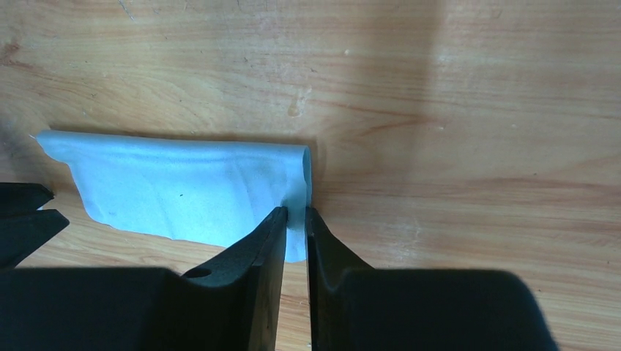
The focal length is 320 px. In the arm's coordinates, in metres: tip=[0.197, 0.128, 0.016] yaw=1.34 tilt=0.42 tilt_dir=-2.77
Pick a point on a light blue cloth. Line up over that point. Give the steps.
Light blue cloth: at (186, 190)
Going straight down, the gripper lands at: (296, 211)
Gap right in the picture ≈ -0.057 m
Gap up in the picture ≈ 0.005 m
Picture right, in the arm's axes = (cos(yaw), sin(yaw)) = (cos(1.34), sin(1.34)) = (0.229, 0.973)
Picture up, in the arm's axes = (-sin(yaw), cos(yaw)) = (-0.973, 0.229)
Move = gap right * picture right + gap up * picture up = -0.057 * (0.229, 0.973) + 0.005 * (-0.973, 0.229) = (-0.018, -0.054) m
Goal = tip + move = (0.197, 0.128) + (-0.018, -0.054) = (0.179, 0.074) m
Distance to move = sqrt((-0.018)^2 + (-0.054)^2) = 0.057 m
Already lined up (within 0.02 m)? 0.057 >= 0.02, so no
